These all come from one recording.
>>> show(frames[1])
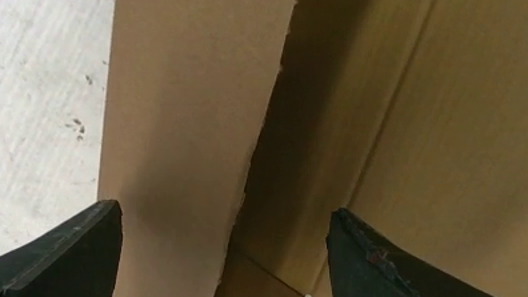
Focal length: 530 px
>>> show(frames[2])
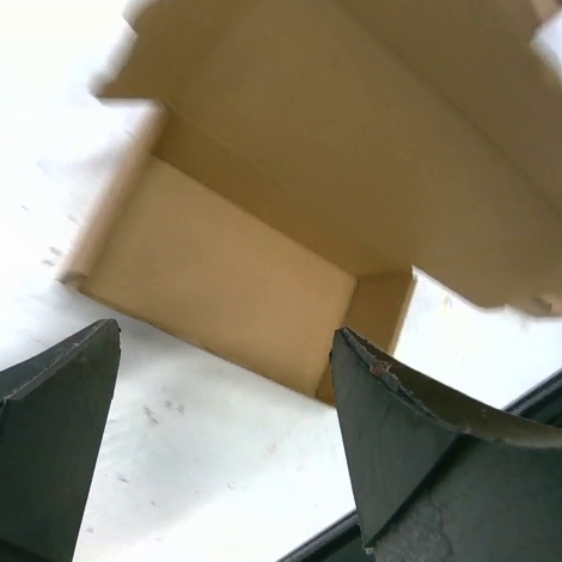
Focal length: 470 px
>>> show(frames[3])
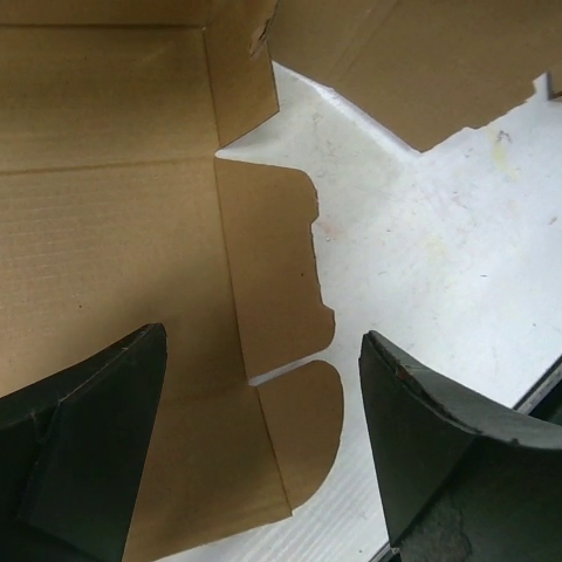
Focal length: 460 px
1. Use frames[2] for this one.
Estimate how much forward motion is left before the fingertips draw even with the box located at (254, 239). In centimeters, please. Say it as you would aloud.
Twelve centimetres
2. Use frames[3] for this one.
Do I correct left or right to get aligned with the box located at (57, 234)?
Left
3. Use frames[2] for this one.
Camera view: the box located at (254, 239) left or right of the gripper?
Right
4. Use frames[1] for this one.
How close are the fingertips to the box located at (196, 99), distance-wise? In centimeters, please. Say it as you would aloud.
Four centimetres
